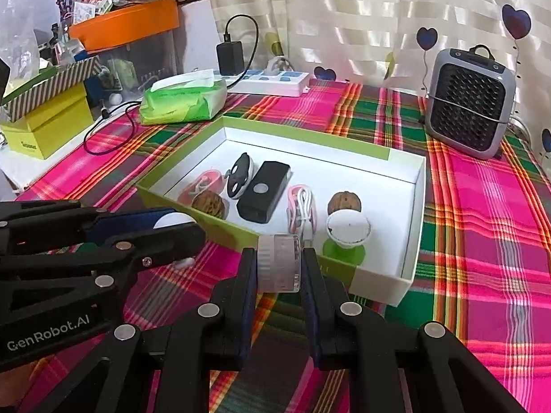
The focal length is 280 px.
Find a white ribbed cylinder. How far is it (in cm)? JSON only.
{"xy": [277, 257], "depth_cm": 11.4}
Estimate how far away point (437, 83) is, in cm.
29.7
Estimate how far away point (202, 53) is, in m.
0.622
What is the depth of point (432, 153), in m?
0.314
